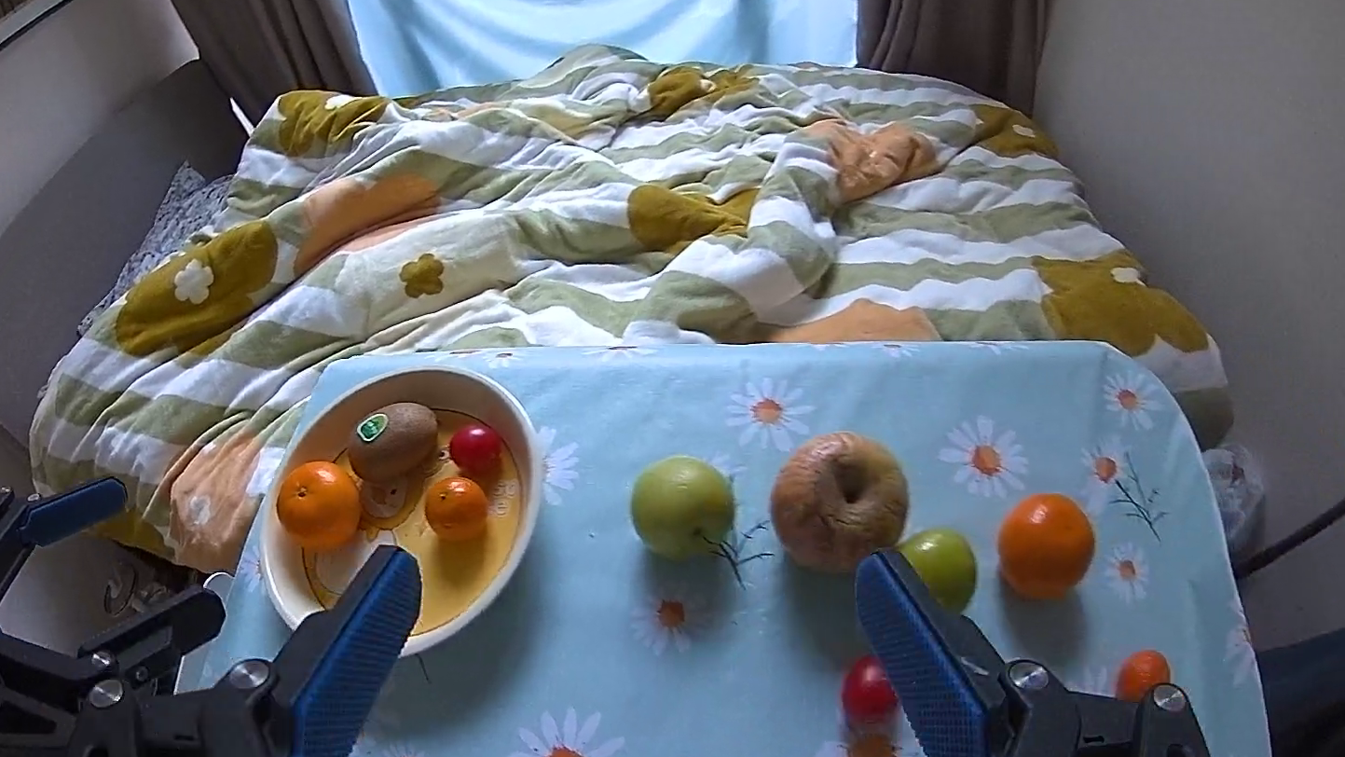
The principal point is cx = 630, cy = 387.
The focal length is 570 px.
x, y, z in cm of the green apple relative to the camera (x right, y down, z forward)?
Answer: (2.4, 5.2, 27.8)
